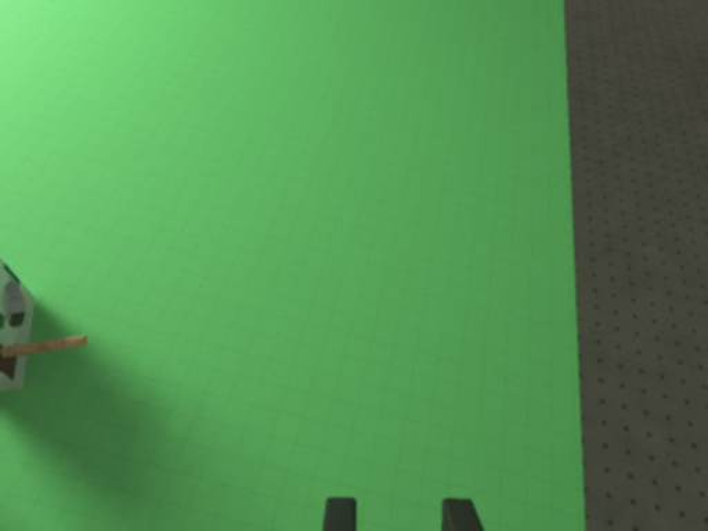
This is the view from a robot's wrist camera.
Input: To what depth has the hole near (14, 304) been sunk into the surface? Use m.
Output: 0.008 m.
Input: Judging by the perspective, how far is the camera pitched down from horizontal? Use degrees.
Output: 56°.
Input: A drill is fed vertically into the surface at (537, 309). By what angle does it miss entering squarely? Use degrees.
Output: 0°.
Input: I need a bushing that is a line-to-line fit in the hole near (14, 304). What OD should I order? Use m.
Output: 0.030 m.
